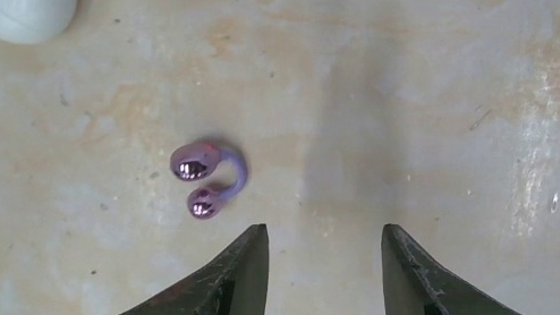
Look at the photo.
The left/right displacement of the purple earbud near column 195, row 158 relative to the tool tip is 5.0 cm left.
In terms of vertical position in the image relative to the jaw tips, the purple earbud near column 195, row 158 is further up.
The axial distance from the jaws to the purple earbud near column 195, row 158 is 4.2 cm.
